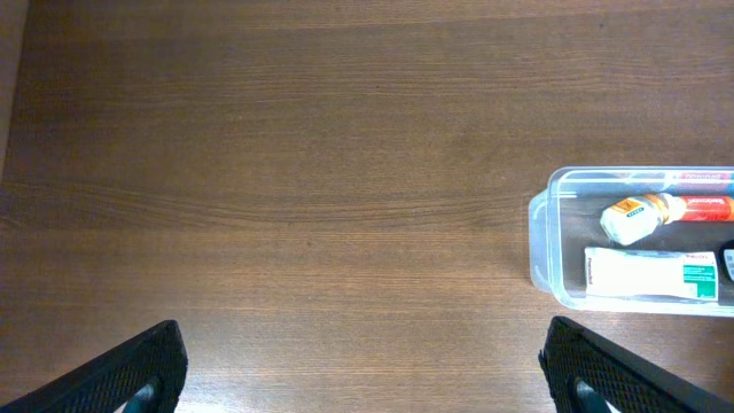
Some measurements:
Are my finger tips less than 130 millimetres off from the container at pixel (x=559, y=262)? No.
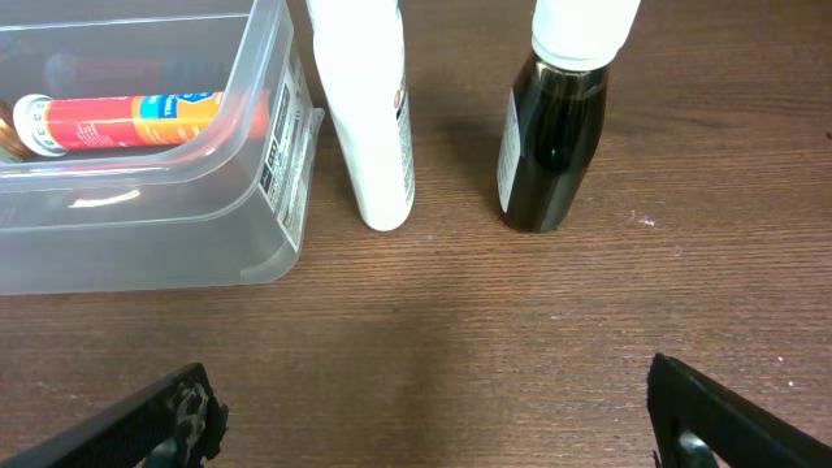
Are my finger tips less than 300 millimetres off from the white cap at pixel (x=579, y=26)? Yes.
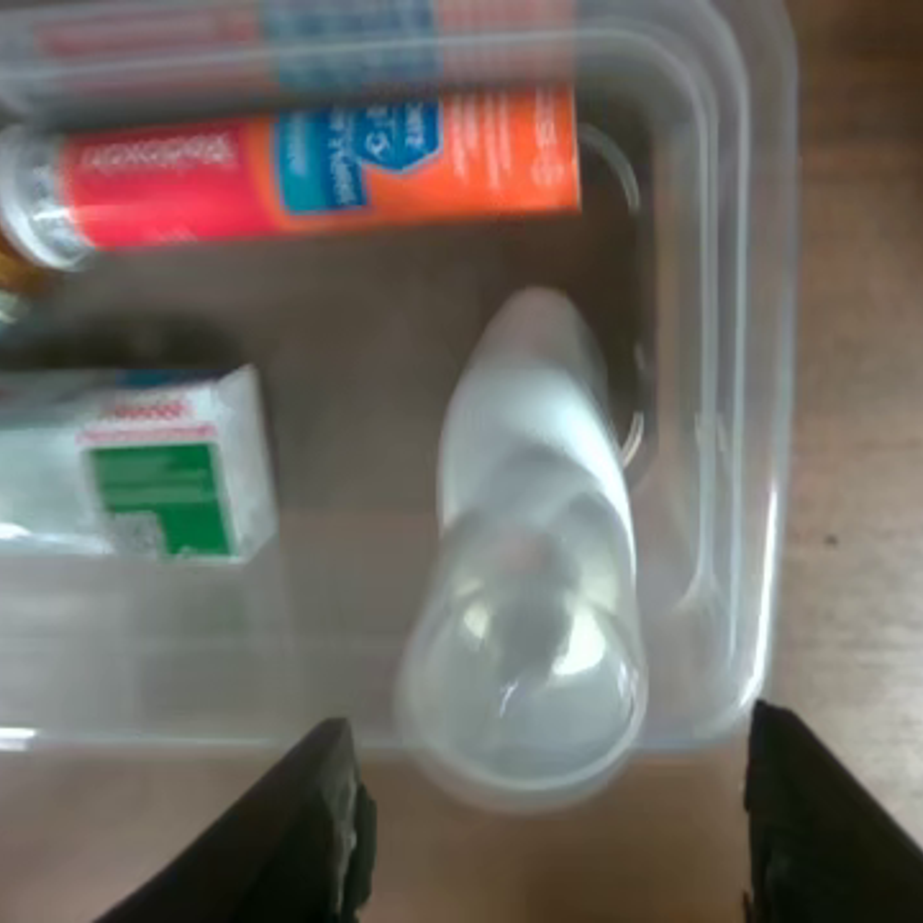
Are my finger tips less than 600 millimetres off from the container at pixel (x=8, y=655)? Yes.
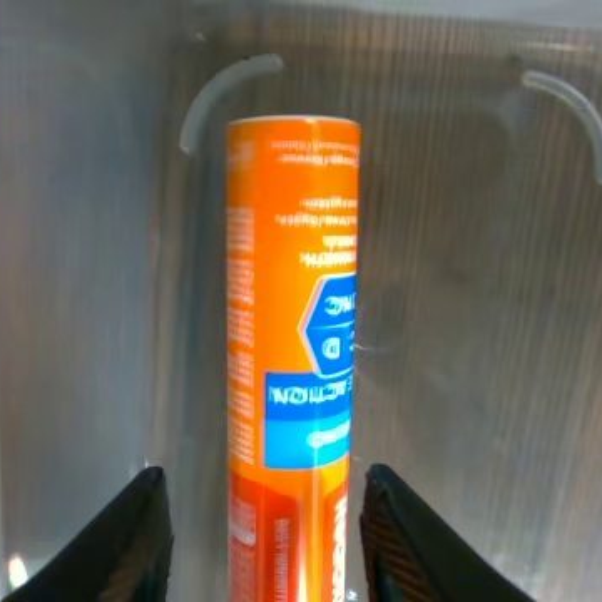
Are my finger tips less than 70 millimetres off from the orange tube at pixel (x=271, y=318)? Yes.
